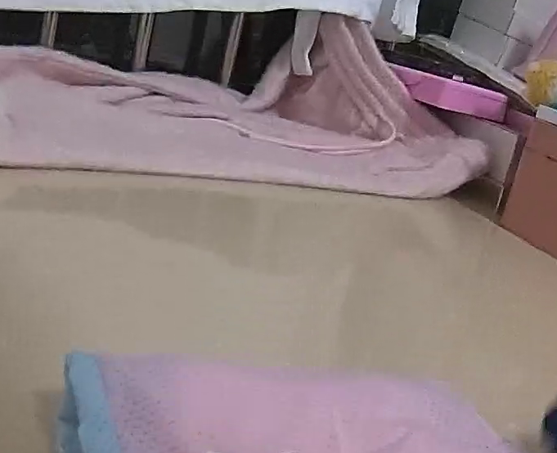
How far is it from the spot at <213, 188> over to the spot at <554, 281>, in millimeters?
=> Roughly 319 mm in a straight line.
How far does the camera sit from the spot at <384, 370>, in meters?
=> The camera is 0.293 m from the spot at <384, 370>.
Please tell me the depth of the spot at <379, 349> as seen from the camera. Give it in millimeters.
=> Estimated at 315 mm.
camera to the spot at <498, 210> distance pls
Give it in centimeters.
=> Somewhere near 70.9 cm.
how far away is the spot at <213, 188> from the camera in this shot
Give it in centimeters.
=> 53.2 cm, roughly.
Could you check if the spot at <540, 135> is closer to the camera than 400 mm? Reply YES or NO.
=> NO
